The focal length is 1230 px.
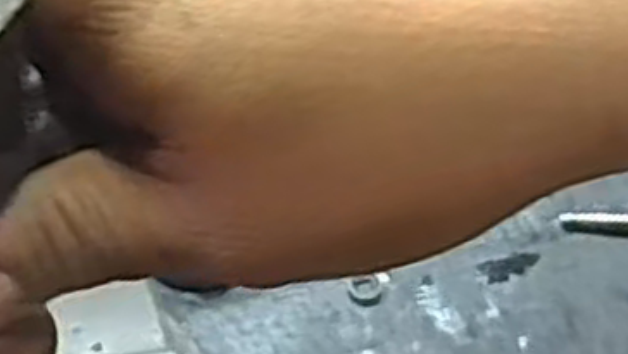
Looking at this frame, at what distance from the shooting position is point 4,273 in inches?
8.97

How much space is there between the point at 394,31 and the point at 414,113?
0.014m

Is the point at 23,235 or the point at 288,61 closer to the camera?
the point at 288,61

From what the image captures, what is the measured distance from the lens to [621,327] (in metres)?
0.838

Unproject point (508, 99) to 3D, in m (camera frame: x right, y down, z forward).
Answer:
(0.032, -0.013, 0.205)

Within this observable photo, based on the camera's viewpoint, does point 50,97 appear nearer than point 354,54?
No

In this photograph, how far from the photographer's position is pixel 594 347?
2.722 ft

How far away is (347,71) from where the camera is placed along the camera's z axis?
20.4cm

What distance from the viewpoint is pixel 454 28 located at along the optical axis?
0.203m

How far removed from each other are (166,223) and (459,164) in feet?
0.174

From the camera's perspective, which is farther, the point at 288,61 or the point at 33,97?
the point at 33,97

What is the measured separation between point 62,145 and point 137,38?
36 millimetres

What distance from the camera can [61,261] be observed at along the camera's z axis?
226 millimetres

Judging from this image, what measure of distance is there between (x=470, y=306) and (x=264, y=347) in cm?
14.4

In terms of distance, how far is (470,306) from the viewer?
84.0 centimetres

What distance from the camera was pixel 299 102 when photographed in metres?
0.206

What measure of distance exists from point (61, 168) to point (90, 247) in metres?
0.016

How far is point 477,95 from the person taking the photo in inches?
8.07

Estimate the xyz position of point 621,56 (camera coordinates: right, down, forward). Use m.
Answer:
(0.049, -0.019, 0.203)

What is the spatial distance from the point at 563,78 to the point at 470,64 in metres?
0.015

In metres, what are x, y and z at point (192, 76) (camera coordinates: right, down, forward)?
(-0.020, -0.017, 0.204)
